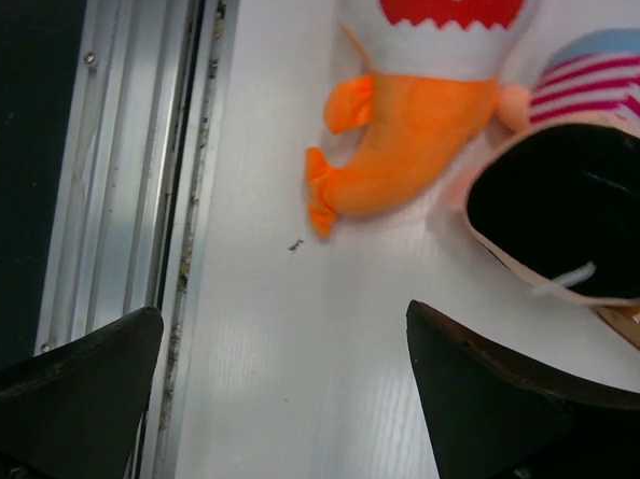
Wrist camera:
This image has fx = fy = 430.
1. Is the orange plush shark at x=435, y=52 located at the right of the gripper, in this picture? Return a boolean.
True
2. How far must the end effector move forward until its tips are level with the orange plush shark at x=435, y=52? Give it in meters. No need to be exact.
0.16
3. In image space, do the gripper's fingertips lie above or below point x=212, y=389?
Above
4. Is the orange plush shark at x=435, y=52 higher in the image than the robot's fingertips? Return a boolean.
True
